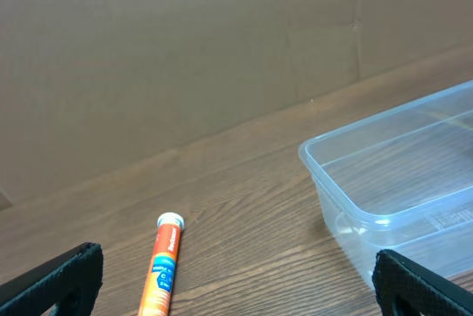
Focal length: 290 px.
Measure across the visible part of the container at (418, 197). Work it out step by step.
Actual span ~ 15.7 cm
Edges: (405, 104), (464, 271)
Span in pixels = sqrt((464 - 405)**2 + (271 - 104)**2) = 177 px
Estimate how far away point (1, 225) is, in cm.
55.0
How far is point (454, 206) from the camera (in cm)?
18.0
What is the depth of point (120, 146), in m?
0.599
